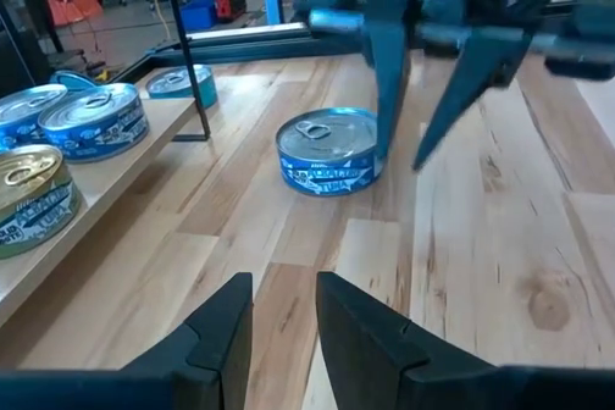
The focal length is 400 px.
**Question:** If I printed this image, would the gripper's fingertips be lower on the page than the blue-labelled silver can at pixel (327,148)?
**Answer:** Yes

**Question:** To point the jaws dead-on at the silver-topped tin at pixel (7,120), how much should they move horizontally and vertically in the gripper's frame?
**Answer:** 22.5 cm to the left; 2.3 cm up

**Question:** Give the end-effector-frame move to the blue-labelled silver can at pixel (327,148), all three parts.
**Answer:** 4.5 cm to the right; 0.7 cm up; 20.0 cm forward

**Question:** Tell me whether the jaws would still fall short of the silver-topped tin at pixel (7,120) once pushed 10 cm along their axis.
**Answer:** Yes

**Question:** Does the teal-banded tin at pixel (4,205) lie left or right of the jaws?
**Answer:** Left

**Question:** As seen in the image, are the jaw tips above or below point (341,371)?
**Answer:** Above

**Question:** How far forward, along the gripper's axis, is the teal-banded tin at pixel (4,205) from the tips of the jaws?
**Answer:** 11.9 cm

